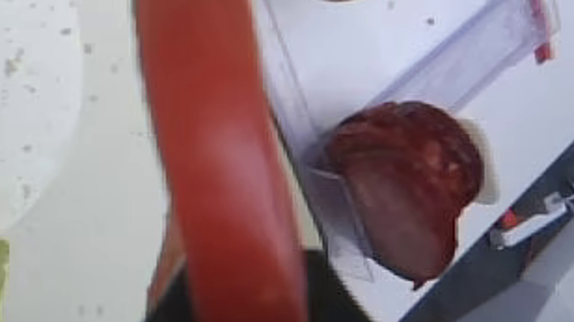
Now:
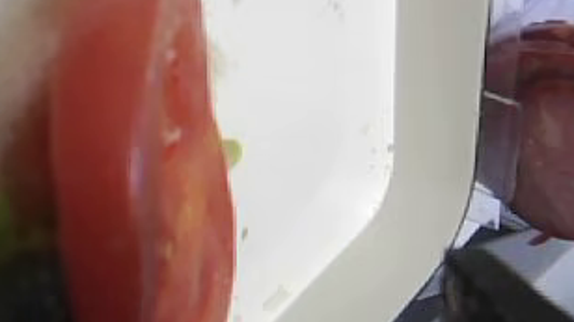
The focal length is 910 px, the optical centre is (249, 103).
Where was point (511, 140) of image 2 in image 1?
[349, 206]
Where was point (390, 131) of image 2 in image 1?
hidden
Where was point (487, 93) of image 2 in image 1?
[316, 171]
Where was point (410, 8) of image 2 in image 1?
hidden
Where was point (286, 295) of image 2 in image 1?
out of view
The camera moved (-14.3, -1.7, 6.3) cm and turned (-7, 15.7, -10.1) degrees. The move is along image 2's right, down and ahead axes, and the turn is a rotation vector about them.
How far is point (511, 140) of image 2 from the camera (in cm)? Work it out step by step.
In image 1: (349, 206)
Lens distortion: small
Without the rotation = (349, 206) rotated by (7, -15.7, 10.1) degrees = (89, 89)
Parallax in x = 89 − 511 = -422 px
Pixels from centre = 89 − 249 = -160 px
Depth = (focal length × move right − pixels from centre × move ahead) / parallax = (910 × (-14.3) − (-160) × 6.3) / (-422) = (-13013 − (-1008)) / (-422) = -12005 / (-422) = 28.4 cm
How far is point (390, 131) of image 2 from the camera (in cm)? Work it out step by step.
In image 1: hidden, so can't triangulate
Depth ≈ 28.3 cm
